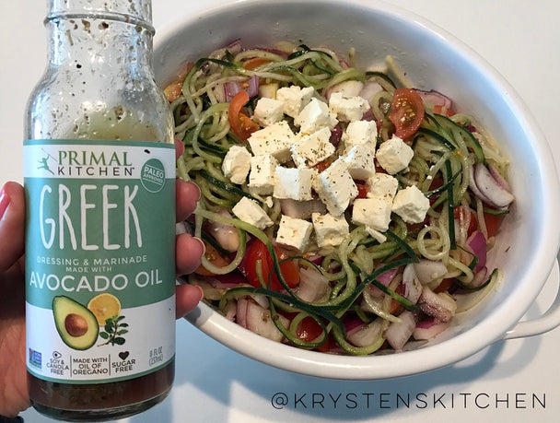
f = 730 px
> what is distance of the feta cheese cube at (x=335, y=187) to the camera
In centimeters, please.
About 36.6 cm.
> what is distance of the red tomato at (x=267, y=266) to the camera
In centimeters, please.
About 37.8 cm.
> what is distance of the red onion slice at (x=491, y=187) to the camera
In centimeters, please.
About 40.5 cm.
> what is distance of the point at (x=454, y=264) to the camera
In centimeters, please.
About 40.0 cm.
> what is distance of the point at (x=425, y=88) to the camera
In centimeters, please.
About 43.5 cm.
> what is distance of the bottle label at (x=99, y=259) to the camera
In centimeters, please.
About 28.1 cm.
